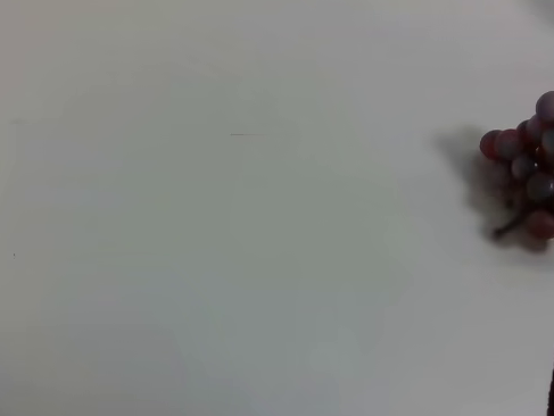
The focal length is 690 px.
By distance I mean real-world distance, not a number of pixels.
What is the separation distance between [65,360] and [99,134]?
14.9 cm

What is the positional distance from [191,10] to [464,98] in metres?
0.20

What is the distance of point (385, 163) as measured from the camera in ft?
1.46

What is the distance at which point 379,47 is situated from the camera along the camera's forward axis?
500 millimetres

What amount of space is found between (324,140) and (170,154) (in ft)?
0.33

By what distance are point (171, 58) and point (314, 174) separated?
0.13 m

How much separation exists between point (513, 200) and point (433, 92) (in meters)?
0.10

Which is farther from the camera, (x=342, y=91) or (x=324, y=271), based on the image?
(x=342, y=91)

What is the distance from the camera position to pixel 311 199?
0.42m

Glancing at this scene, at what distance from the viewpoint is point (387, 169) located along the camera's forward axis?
0.44 meters

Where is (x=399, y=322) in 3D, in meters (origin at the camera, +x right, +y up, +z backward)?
(0.067, -0.063, -0.385)

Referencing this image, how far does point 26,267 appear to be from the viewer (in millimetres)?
380

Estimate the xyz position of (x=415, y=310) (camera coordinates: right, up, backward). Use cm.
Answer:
(7.7, -5.7, -39.0)

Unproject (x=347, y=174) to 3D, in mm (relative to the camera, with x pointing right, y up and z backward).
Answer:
(44, 21, -437)

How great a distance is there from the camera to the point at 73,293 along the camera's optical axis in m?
0.37

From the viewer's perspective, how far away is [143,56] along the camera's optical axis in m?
0.47

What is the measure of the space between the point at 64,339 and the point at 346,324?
151 mm

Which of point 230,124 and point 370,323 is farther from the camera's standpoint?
point 230,124

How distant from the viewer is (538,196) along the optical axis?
398 mm

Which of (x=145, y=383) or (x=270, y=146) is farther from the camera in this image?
(x=270, y=146)

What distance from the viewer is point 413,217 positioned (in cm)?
42.4
